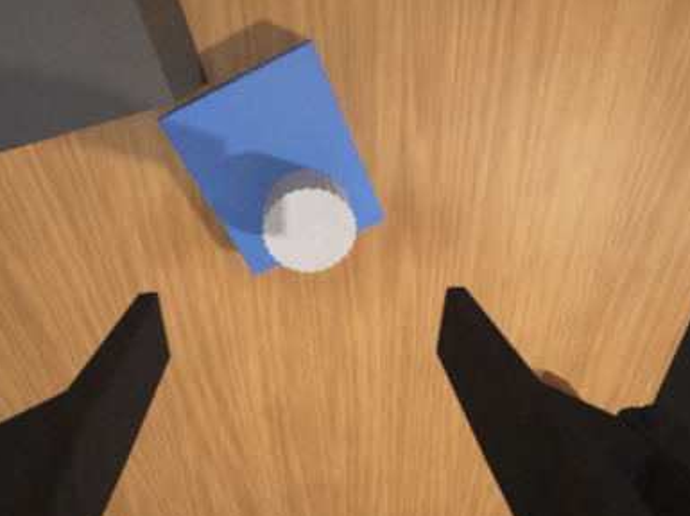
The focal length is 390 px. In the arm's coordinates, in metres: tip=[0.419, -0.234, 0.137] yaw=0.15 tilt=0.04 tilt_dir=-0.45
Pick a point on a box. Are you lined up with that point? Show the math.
Box: at (267, 146)
Where the gripper would land: (297, 245)
Error right in the picture ≈ -0.011 m
Error up in the picture ≈ 0.034 m
Picture right, in the arm's axes = (cos(yaw), sin(yaw)) = (cos(0.15), sin(0.15)) = (0.989, 0.149)
Picture up, in the arm's axes = (-sin(yaw), cos(yaw)) = (-0.149, 0.989)
Move = error right × picture right + error up × picture up = -0.011 × (0.989, 0.149) + 0.034 × (-0.149, 0.989) = (-0.016, 0.032) m
Goal = tip + move = (0.419, -0.234) + (-0.016, 0.032) = (0.403, -0.202) m
Length of the move = √((-0.016)² + 0.032²) = 0.036 m
Lined up (within 0.02 m)? 0.036 ≥ 0.02, so no
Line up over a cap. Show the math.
Cap: at (309, 221)
Where the gripper would land: (297, 245)
Error right in the picture ≈ 0.005 m
Error up in the picture ≈ 0.010 m
Picture right, in the arm's axes = (cos(yaw), sin(yaw)) = (cos(0.15), sin(0.15)) = (0.989, 0.149)
Picture up, in the arm's axes = (-sin(yaw), cos(yaw)) = (-0.149, 0.989)
Move = error right × picture right + error up × picture up = 0.005 × (0.989, 0.149) + 0.010 × (-0.149, 0.989) = (0.003, 0.011) m
Goal = tip + move = (0.419, -0.234) + (0.003, 0.011) = (0.422, -0.223) m
Length of the move = √(0.003² + 0.011²) = 0.011 m
Lined up already (within 0.02 m)? 0.011 < 0.02, so yes
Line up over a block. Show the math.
Block: at (42, 4)
Where the gripper would land: (297, 245)
Error right in the picture ≈ -0.067 m
Error up in the picture ≈ 0.084 m
Picture right, in the arm's axes = (cos(yaw), sin(yaw)) = (cos(0.15), sin(0.15)) = (0.989, 0.149)
Picture up, in the arm's axes = (-sin(yaw), cos(yaw)) = (-0.149, 0.989)
Move = error right × picture right + error up × picture up = -0.067 × (0.989, 0.149) + 0.084 × (-0.149, 0.989) = (-0.079, 0.073) m
Goal = tip + move = (0.419, -0.234) + (-0.079, 0.073) = (0.340, -0.161) m
Length of the move = √((-0.079)² + 0.073²) = 0.108 m
Lined up already (within 0.02 m)? 0.108 ≥ 0.02, so no
